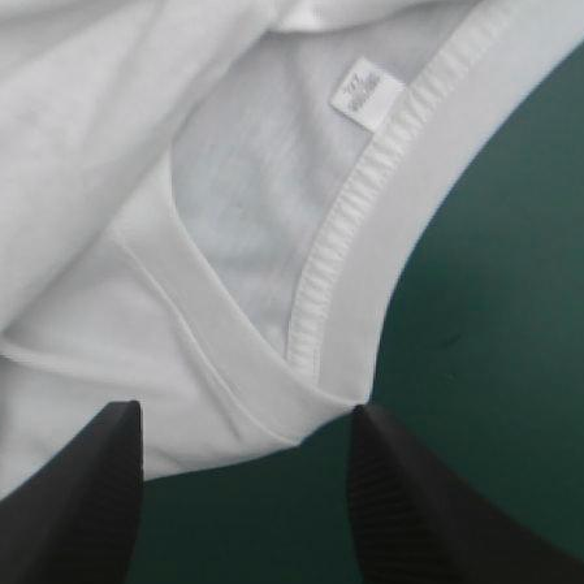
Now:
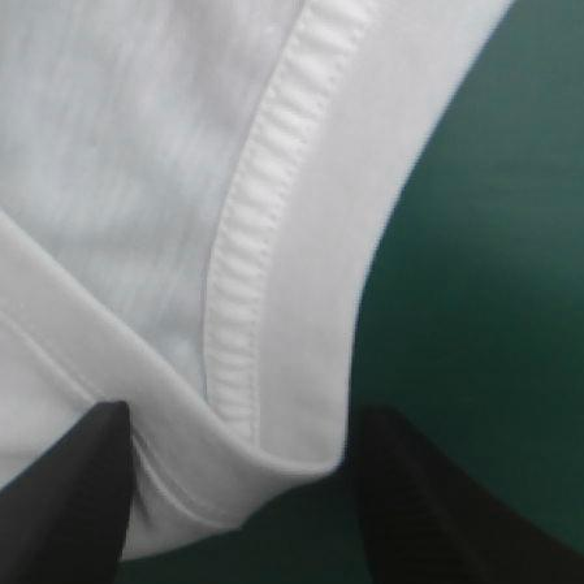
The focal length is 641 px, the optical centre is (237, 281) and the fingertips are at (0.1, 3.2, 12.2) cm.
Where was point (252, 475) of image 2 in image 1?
[311, 411]
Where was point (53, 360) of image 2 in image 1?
[191, 332]
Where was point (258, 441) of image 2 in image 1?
[316, 390]
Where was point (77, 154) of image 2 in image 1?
[229, 211]
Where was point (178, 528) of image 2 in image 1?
[261, 443]
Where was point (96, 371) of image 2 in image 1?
[216, 340]
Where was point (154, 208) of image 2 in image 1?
[270, 245]
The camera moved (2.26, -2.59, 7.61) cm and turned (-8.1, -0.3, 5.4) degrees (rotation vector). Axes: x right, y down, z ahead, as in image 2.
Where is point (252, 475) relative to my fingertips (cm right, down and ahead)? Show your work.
Match in image 1: (311, 411)
Lens distortion: small
Corrected for the turn = (311, 411) rotated by (8.1, 0.3, -5.4) degrees = (321, 311)
Disparity in y = 311 − 475 = -164 px
Pixels from centre = 311 − 281 = 30 px
Depth = (focal length × move down − pixels from centre × move ahead) ÷ disparity = (641 × (-2.59) − 30 × 7.61) ÷ (-164) = (-1660.19 − 228.3) ÷ (-164) = -1888.49 ÷ (-164) = 11.5 cm
Right of the camera = (x − centre x) × depth ÷ focal length = (252 − 237) × 11.5 ÷ 641 = 0.3 cm
Down from the camera = (y − centre y) × depth ÷ focal length = (475 − 281) × 11.5 ÷ 641 = 3.5 cm
Offset = (right, down, depth) − fingertips = (0.3, 3.5, 11.5) − (0.1, 3.2, 12.2) = (0.2, 0.3, -0.7) cm
Would the fingertips close on that exact spot? yes
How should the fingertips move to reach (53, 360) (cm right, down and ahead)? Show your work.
Match in image 1: (191, 332)
Lens distortion: small
Corrected for the turn = (191, 332) rotated by (8.1, 0.3, -5.4) degrees = (195, 245)
Disparity in x = 195 − 53 = 142 px
Pixels from centre = 195 − 237 = -42 px
Depth = (focal length × move right − pixels from centre × move ahead) ÷ disparity = (641 × 2.26 − (-42) × 7.61) ÷ 142 = (1448.66 − (-319.62)) ÷ 142 = 1768.28 ÷ 142 = 12.5 cm
Right of the camera = (x − centre x) × depth ÷ focal length = (53 − 237) × 12.5 ÷ 641 = -3.6 cm
Down from the camera = (y − centre y) × depth ÷ focal length = (360 − 281) × 12.5 ÷ 641 = 1.5 cm
Offset = (right, down, depth) − fingertips = (-3.6, 1.5, 12.5) − (0.1, 3.2, 12.2) = (-3.7, -1.7, 0.3) cm
Would the fingertips close on that exact spot? maybe
